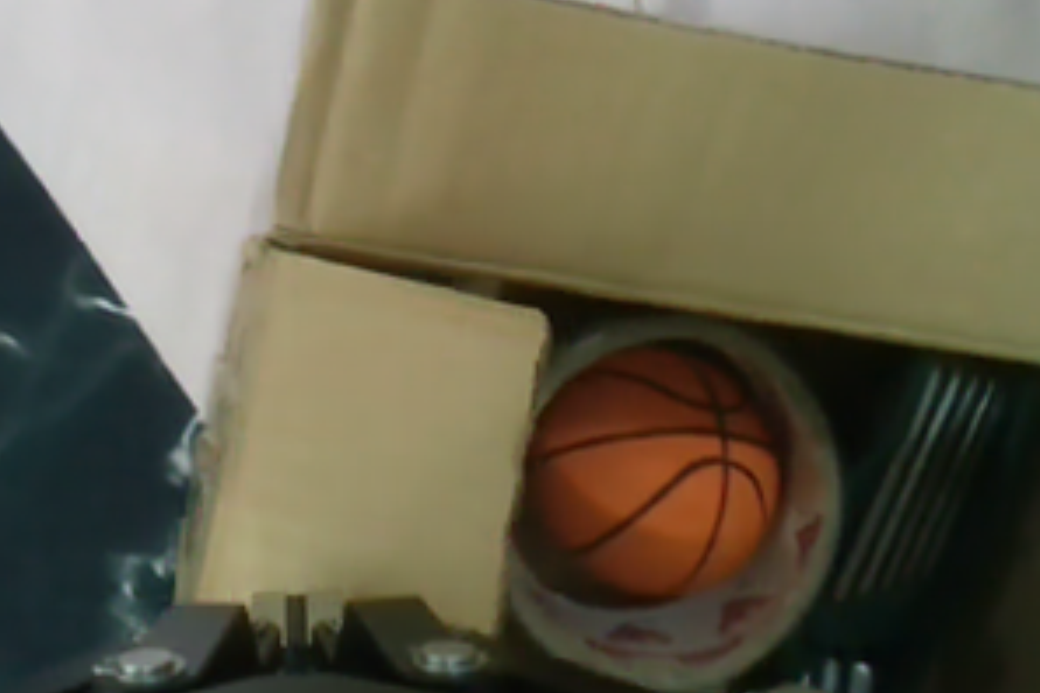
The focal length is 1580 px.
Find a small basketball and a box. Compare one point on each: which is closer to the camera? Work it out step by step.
Small basketball: pixel (653, 467), depth: about 36.6 cm
Box: pixel (544, 145), depth: about 26.5 cm
Compare the depths: 26.5 < 36.6
Answer: box
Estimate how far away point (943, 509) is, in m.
0.39
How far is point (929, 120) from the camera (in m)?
0.26
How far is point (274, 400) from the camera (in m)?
0.28
